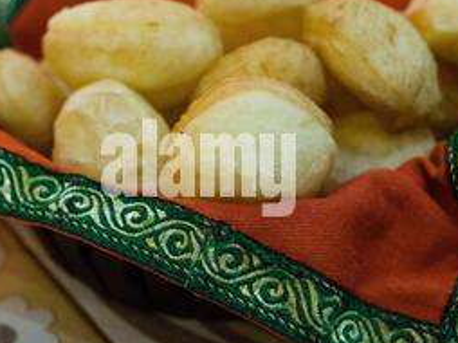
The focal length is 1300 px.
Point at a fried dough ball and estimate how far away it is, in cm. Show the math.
Position in the image: (134, 46)
Opposite edges: (44, 38), (220, 55)
Size in pixels = sqrt((220 - 44)^2 + (55 - 38)^2) = 177 px
Actual size: about 6.0 cm
Depth = focal length * actual size / size in pixels = 1300 * 6.0 / 177 = 44.1 cm
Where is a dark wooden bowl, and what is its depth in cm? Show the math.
Position in the image: (127, 280)
Opposite edges: (36, 230), (235, 318)
Size in pixels = sqrt((235 - 36)^2 + (318 - 230)^2) = 218 px
Actual size: about 7.1 cm
Depth = focal length * actual size / size in pixels = 1300 * 7.1 / 218 = 42.3 cm
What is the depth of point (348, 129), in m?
0.438
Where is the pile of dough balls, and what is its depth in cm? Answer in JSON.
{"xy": [265, 64], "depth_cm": 42.7}
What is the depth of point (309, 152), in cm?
39.8
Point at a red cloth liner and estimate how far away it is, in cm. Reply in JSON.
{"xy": [321, 233], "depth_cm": 39.2}
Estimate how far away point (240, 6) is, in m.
0.448
